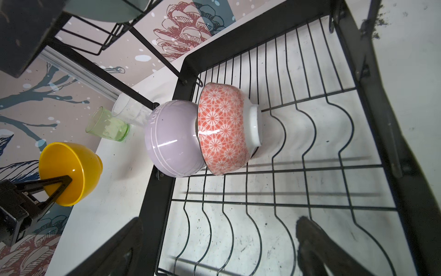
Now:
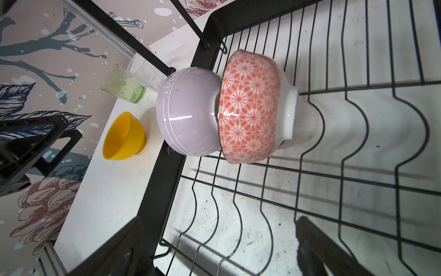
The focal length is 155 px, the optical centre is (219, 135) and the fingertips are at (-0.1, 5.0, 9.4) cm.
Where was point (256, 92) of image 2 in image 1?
[225, 111]
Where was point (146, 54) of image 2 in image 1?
[132, 94]
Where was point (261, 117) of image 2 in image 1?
[232, 129]
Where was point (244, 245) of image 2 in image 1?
[239, 252]
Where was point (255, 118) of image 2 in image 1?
[227, 131]
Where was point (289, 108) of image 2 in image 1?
[252, 120]
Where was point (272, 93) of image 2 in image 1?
[237, 110]
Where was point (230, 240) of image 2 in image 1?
[225, 251]
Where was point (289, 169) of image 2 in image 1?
[265, 172]
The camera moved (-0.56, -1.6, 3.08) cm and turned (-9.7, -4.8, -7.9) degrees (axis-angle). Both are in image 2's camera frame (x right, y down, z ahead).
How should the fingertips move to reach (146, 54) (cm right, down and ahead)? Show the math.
In image 1: (132, 94)
Lens distortion: small
Corrected for the turn = (132, 94) rotated by (9.7, 4.8, 7.9) degrees = (152, 55)
Shift in x = 152 − 146 = 6 px, too small to triangulate
Depth by eye ≈ 19.5 cm
Right of the camera ≈ -9.2 cm
Down from the camera ≈ -9.5 cm
Offset = (right, down, depth) − fingertips = (-9.2, -9.5, 19.5) − (-0.1, 5.0, 9.4) = (-9.1, -14.5, 10.1) cm
If I closed now, would that point be between the fingertips? no
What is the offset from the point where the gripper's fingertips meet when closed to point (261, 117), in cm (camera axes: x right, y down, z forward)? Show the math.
In image 1: (232, 129)
Lens distortion: small
Corrected for the turn = (232, 129) rotated by (9.7, 4.8, 7.9) degrees = (248, 105)
Shift in x = 248 − 261 = -13 px
Pixels from centre = 248 − 219 = 29 px
Depth = (focal length × move right − pixels from centre × move ahead) ÷ shift = (155 × (-0.56) − 29 × 3.08) ÷ (-13) = (-86.8 − 89.32) ÷ (-13) = -176.12 ÷ (-13) = 13.5 cm
Right of the camera = (x − centre x) × depth ÷ focal length = (261 − 219) × 13.5 ÷ 155 = 3.7 cm
Down from the camera = (y − centre y) × depth ÷ focal length = (117 − 135) × 13.5 ÷ 155 = -1.6 cm
Offset = (right, down, depth) − fingertips = (3.7, -1.6, 13.5) − (-0.1, 5.0, 9.4) = (3.8, -6.6, 4.1) cm
If I closed now, would that point be between the fingertips? no
